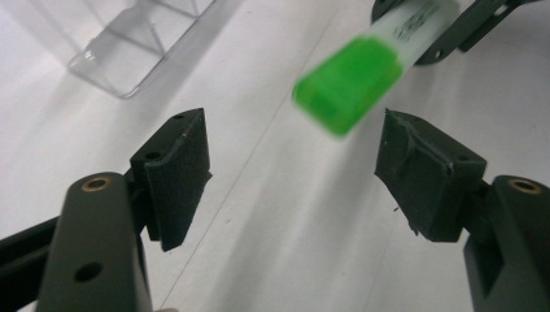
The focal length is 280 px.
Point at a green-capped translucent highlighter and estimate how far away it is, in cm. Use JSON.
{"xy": [336, 92], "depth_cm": 9.8}
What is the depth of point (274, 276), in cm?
14.8
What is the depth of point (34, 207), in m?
0.162
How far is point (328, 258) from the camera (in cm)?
15.2
